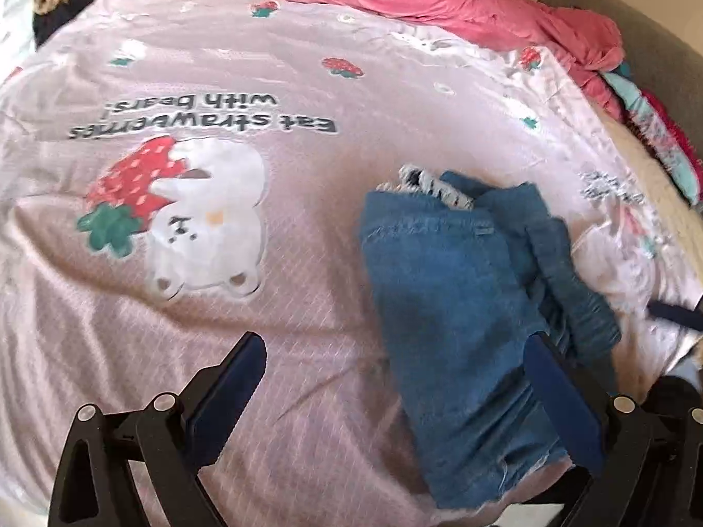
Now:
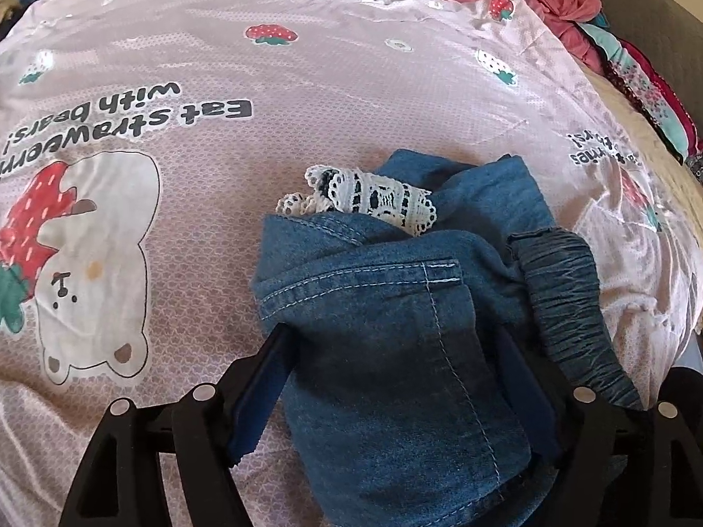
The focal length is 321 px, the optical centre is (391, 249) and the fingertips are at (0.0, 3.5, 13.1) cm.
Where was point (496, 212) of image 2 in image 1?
[515, 218]
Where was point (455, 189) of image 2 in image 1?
[486, 202]
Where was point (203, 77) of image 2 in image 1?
[294, 95]
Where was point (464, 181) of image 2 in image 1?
[493, 197]
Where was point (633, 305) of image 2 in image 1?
[624, 309]
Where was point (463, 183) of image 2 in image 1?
[492, 198]
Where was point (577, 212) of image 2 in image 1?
[579, 232]
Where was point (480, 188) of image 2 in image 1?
[505, 203]
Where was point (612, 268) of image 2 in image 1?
[608, 278]
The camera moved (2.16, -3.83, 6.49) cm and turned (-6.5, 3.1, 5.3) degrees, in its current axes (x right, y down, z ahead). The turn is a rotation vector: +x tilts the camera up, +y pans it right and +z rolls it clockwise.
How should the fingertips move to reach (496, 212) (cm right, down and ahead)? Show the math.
In image 1: (515, 218)
Lens distortion: small
Corrected for the turn = (515, 218) rotated by (6.5, -3.1, -5.3) degrees = (493, 171)
Shift in y = 171 − 212 = -41 px
Pixels from centre = 171 − 249 = -78 px
Depth = (focal length × move down − pixels from centre × move ahead) / shift = (321 × (-3.83) − (-78) × 6.49) / (-41) = (-1229.43 − (-506.22)) / (-41) = -723.21 / (-41) = 17.6 cm
Right of the camera ≈ 6.0 cm
Down from the camera ≈ -2.2 cm
From the fingertips = (right, down, depth) − fingertips = (6.0, -2.2, 17.6) − (0.0, 3.5, 13.1) = (6.0, -5.7, 4.5) cm
Between the fingers? no
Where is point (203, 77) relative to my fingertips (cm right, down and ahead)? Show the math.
In image 1: (294, 95)
Lens distortion: too large to triangulate
Estimated depth ≈ 19.6 cm
Right of the camera ≈ -15.1 cm
Down from the camera ≈ -13.8 cm
From the fingertips = (right, down, depth) − fingertips = (-15.1, -13.8, 19.6) − (0.0, 3.5, 13.1) = (-15.1, -17.3, 6.5) cm
Between the fingers? no
